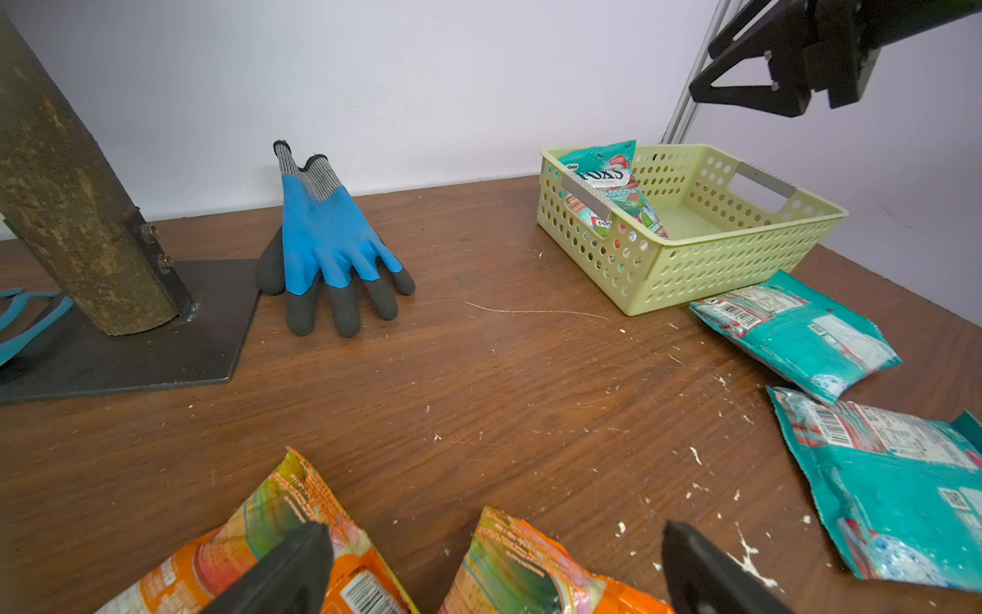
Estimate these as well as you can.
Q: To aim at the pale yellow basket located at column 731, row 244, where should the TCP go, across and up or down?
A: Right by 0.223 m, up by 0.013 m
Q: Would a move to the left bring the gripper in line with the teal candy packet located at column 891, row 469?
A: No
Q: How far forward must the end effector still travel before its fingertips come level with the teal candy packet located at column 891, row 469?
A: 0.109 m
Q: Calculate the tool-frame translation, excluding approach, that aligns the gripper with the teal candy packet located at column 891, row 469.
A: Right by 0.276 m, down by 0.096 m
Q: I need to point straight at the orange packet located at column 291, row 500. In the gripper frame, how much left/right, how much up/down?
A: Left by 0.105 m, down by 0.067 m
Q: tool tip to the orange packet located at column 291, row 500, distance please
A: 0.140 m
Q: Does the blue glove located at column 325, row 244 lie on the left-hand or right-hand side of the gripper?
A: Left
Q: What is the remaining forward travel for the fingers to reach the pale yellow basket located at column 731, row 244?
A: 0.258 m
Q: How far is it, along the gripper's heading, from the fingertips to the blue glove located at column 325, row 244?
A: 0.261 m
